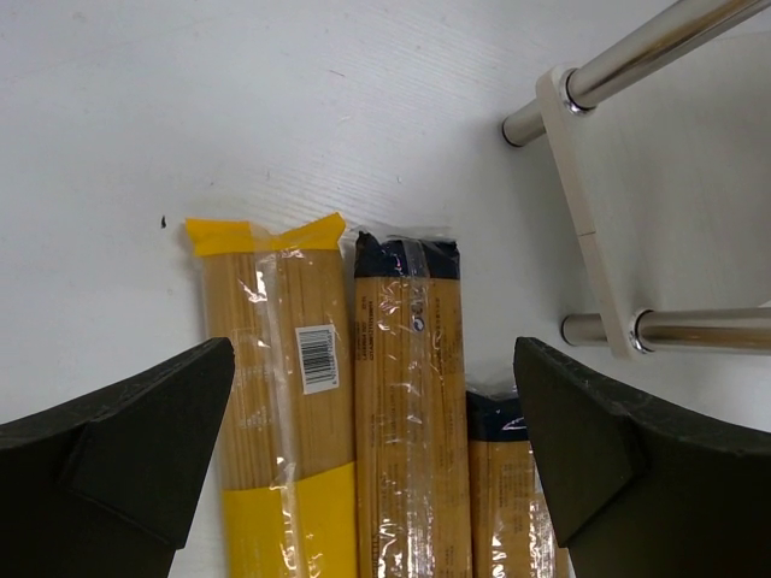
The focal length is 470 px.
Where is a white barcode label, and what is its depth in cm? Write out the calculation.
Location: (315, 340)
Endpoints: (314, 327), (323, 390)
Span in pixels = √((323 − 314)² + (390 − 327)²) = 64 px
Physical span ≈ 3.7 cm
Depth = focal length × physical span / span in pixels = 470 × 3.7 / 64 = 27.2 cm
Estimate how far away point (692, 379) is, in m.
0.41
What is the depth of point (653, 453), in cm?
7.3
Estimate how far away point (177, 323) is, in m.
0.27
